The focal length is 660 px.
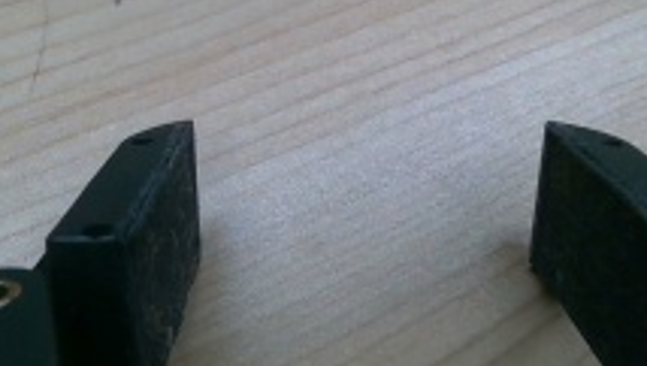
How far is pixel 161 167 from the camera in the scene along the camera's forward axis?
0.093 meters

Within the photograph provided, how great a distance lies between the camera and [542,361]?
148 millimetres

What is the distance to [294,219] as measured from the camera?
0.157 metres

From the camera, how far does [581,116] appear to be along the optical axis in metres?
0.180

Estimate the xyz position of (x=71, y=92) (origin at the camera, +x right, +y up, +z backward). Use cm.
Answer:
(-6.5, 2.4, -16.7)

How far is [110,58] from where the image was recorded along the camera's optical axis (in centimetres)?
17.2

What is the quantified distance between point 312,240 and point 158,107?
0.173 ft

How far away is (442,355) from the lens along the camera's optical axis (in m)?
0.148

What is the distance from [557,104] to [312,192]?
73 mm

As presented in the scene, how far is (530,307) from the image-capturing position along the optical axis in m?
0.154

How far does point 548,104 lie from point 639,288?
104mm

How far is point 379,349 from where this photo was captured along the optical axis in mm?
147

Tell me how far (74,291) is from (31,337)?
11 mm

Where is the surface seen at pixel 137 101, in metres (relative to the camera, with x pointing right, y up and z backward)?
(-0.048, 0.021, -0.167)

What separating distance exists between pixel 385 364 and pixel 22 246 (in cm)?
8.6

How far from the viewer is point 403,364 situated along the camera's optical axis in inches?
5.74

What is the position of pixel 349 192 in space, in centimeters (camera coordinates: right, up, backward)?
(0.6, -0.2, -16.2)
